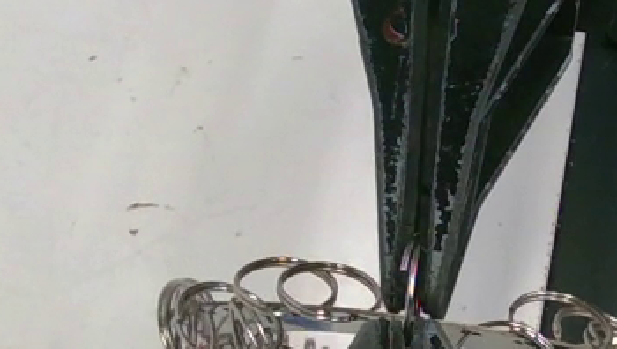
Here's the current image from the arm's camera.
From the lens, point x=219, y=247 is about 0.436 m away.
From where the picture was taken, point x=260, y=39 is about 0.487 m away.
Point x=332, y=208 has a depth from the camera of 0.434 m.
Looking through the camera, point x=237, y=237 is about 0.437 m away.
